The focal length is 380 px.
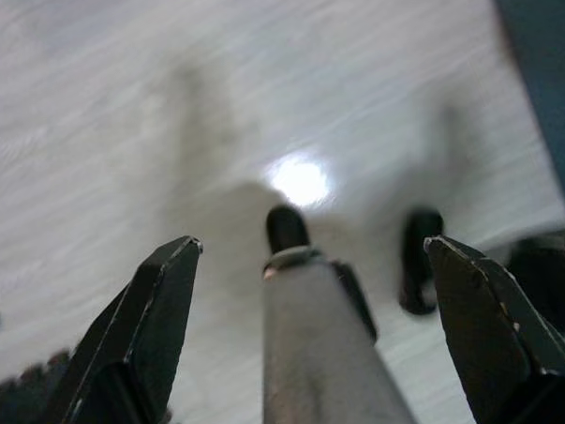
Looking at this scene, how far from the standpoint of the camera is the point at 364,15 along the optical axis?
61.7 centimetres

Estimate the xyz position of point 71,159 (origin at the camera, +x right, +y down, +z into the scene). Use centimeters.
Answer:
(-34.7, -8.6, 63.2)

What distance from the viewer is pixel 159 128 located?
24.61 inches

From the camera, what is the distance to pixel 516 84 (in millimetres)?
630

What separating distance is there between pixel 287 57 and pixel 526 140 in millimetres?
428

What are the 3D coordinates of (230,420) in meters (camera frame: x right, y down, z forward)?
(-0.091, 0.360, 0.660)

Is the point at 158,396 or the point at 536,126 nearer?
the point at 158,396

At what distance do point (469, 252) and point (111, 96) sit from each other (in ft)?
2.150

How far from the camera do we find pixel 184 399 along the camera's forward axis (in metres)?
0.658

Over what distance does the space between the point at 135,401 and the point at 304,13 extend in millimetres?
654

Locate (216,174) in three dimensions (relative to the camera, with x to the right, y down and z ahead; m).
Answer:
(-0.107, -0.063, 0.628)

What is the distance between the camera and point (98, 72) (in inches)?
24.61

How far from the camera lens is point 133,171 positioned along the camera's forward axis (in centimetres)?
63.0

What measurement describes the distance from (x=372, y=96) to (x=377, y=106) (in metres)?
0.018

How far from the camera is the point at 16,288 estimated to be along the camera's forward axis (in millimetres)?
645

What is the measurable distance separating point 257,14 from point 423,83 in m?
0.295

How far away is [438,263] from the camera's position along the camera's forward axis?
0.349ft

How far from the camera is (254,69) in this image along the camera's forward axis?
2.033 ft

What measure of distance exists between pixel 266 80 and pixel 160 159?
0.216m

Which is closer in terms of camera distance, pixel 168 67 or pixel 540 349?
pixel 540 349

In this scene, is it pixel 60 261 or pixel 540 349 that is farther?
pixel 60 261
